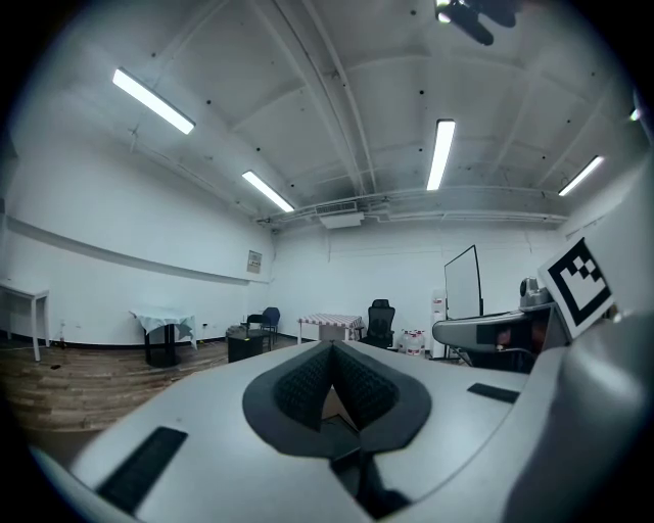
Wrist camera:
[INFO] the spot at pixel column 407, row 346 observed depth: 2.60 m.
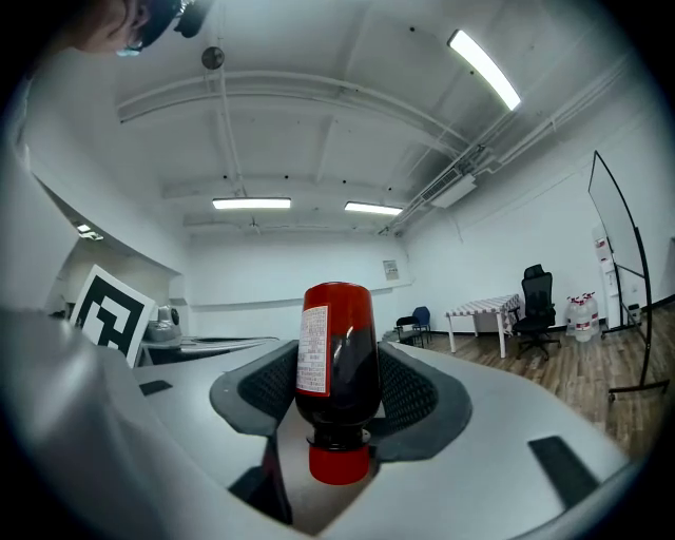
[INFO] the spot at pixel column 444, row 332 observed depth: 3.52 m.
